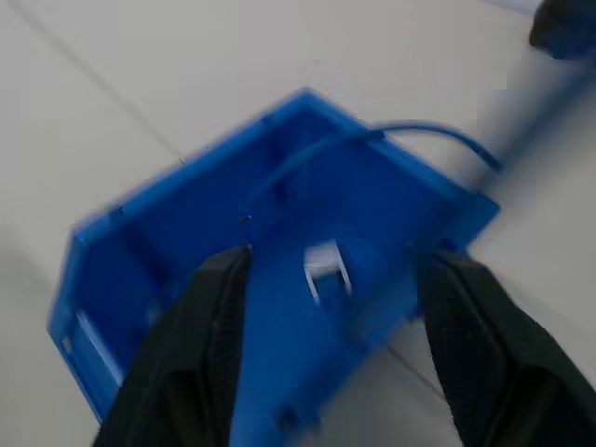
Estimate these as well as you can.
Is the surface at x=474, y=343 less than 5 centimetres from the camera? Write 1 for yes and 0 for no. 0
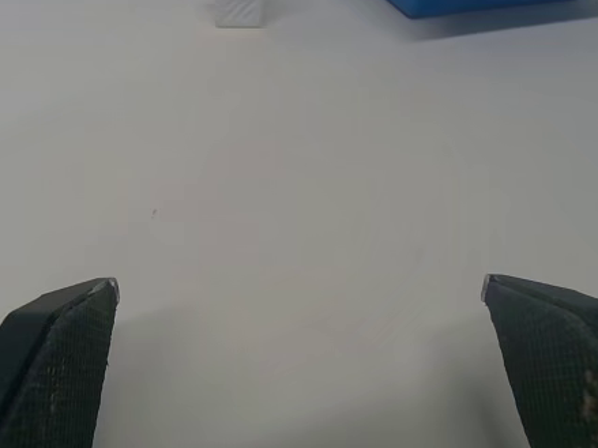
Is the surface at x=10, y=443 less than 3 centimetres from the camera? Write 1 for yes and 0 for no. 0
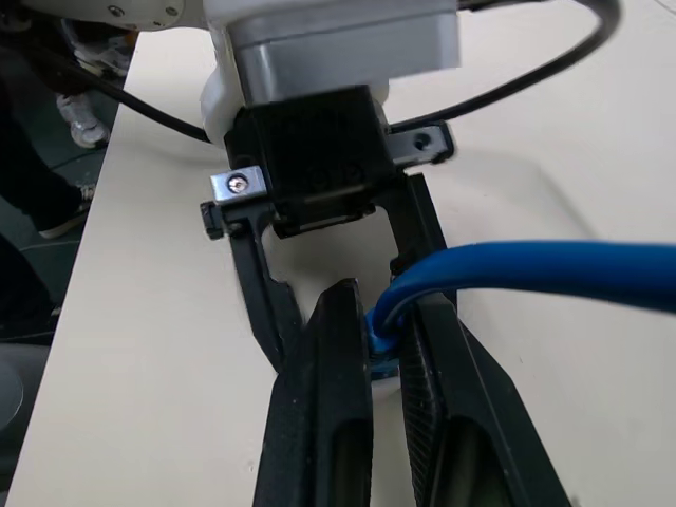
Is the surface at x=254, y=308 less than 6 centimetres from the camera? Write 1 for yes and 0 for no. 0
